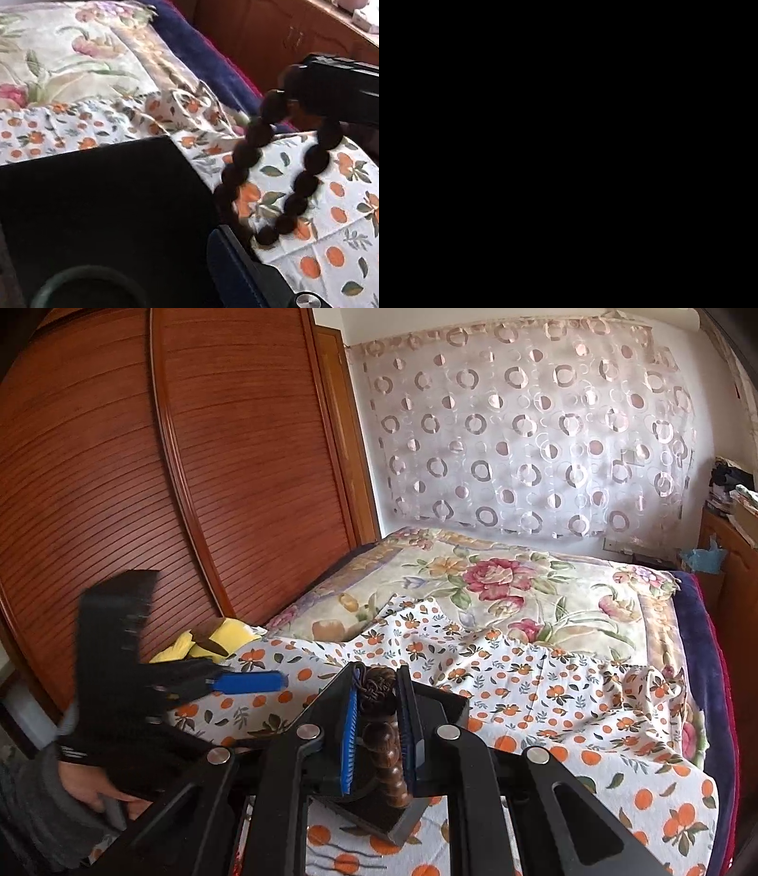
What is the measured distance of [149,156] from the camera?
235 millimetres

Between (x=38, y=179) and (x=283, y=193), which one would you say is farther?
(x=283, y=193)

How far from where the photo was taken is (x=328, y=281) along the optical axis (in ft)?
0.87

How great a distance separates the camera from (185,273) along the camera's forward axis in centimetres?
22.3

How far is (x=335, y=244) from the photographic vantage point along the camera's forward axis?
0.982 feet

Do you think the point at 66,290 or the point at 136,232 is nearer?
the point at 66,290

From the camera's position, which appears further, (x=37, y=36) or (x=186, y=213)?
(x=37, y=36)

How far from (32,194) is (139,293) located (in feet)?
0.29

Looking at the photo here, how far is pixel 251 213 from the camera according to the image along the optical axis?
29.4 cm

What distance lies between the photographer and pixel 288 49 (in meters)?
1.48

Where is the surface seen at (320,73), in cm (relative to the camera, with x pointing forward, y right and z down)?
(11.5, 4.7, -2.7)

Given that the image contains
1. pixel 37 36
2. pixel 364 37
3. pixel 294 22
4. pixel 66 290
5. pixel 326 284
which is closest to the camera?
pixel 66 290

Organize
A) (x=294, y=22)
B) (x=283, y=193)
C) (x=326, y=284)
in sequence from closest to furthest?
(x=326, y=284) < (x=283, y=193) < (x=294, y=22)

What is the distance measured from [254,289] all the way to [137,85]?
2.758 feet

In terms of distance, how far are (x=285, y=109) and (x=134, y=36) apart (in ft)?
3.53

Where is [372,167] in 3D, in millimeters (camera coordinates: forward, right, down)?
(417, 239, 19)

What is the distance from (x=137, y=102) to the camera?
2.703 ft

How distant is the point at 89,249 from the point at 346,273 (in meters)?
0.22

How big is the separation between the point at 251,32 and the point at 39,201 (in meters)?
1.59

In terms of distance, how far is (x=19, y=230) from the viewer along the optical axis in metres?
0.20

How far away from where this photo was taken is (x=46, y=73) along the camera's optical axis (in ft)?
2.70

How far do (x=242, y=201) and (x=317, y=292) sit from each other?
0.10 metres

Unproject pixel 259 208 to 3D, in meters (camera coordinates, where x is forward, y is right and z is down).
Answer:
(0.301, 0.061, 0.046)
